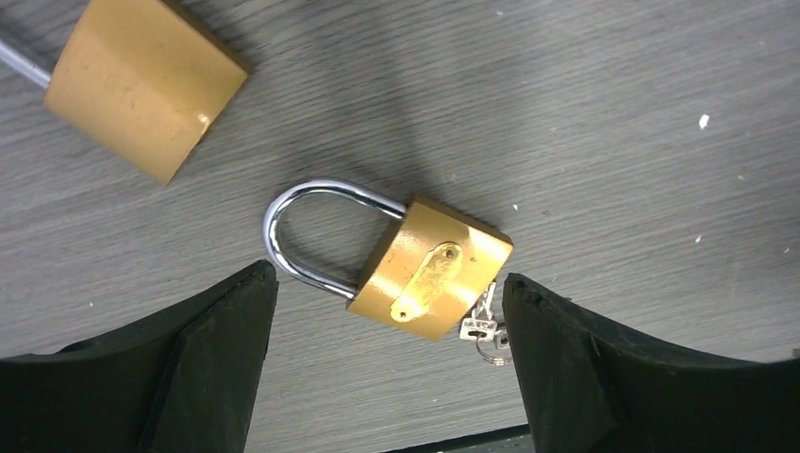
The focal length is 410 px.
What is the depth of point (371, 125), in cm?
15.7
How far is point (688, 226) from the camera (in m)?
0.19
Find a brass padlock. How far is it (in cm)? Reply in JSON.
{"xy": [440, 254], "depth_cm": 17.1}
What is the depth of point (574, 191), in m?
0.18
